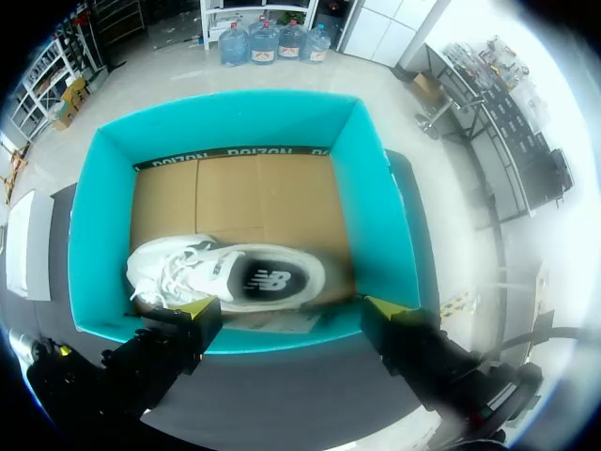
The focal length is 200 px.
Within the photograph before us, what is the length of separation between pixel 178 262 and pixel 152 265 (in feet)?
0.168

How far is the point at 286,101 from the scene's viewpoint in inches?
8.97

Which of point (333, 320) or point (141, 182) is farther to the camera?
point (141, 182)

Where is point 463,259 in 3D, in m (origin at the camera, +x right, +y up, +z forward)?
(1.560, -0.297, 1.318)

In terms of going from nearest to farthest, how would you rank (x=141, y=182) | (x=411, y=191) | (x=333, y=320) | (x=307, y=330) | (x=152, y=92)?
(x=307, y=330)
(x=333, y=320)
(x=141, y=182)
(x=411, y=191)
(x=152, y=92)

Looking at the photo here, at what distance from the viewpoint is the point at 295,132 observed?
298 mm

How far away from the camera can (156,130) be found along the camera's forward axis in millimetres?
218

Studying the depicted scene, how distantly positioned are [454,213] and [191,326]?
204.9 centimetres

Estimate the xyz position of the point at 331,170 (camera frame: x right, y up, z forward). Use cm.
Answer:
(7.1, 10.8, 36.1)

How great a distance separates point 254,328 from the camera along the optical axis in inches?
7.35

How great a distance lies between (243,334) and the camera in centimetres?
17.1

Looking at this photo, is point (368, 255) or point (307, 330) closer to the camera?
point (307, 330)

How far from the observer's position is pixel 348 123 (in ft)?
0.894

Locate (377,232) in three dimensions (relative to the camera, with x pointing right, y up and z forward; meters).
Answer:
(0.110, -0.006, 0.245)

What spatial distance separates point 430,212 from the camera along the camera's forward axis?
4.431ft

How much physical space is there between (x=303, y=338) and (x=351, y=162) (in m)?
0.254

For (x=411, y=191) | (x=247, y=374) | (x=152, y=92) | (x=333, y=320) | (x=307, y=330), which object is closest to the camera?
(x=307, y=330)

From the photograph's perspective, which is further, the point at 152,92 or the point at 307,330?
the point at 152,92

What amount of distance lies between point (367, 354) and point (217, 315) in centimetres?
32.5

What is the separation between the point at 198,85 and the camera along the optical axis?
1.317 metres

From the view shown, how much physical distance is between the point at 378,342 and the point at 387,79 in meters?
2.789

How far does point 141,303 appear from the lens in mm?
244

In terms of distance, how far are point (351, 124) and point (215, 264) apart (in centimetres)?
26.8
